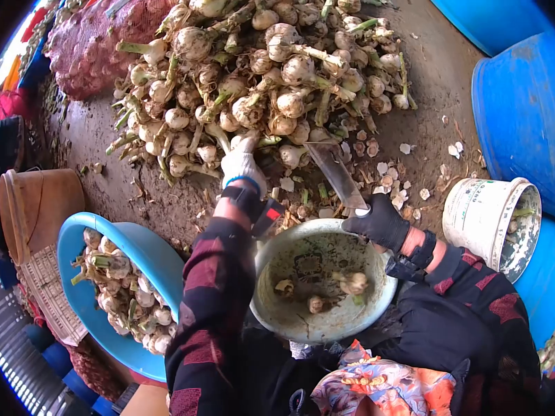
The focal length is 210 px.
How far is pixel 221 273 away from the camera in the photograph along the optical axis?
26.3 centimetres

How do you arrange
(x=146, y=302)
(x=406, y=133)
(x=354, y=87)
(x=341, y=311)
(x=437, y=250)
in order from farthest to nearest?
(x=341, y=311), (x=406, y=133), (x=146, y=302), (x=354, y=87), (x=437, y=250)

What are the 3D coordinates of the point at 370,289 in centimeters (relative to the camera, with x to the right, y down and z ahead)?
(23.5, 20.9, 47.4)

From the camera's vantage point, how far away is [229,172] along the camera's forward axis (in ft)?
1.143

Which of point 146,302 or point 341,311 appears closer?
point 146,302

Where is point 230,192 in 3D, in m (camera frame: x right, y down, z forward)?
(-0.074, -0.025, 0.325)

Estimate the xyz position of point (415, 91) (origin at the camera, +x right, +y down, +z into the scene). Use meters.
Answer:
(0.362, -0.314, 0.414)

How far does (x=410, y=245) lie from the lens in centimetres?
26.0

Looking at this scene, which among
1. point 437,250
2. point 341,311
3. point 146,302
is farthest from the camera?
point 341,311

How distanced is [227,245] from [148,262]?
0.188 metres

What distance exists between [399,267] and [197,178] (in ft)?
1.563

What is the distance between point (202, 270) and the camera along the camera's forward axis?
0.861 ft

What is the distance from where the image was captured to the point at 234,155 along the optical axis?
365mm

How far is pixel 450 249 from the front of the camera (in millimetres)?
234

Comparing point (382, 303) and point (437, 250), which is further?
point (382, 303)

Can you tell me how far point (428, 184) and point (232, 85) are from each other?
0.518 m

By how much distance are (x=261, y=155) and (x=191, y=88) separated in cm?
20.2

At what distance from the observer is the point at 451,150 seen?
1.380ft

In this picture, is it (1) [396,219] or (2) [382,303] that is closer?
(1) [396,219]

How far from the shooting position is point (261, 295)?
0.457 metres

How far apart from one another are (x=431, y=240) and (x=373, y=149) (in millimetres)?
278

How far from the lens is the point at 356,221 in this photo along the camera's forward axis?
0.295 m

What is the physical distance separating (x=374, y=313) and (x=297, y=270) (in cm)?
22.6
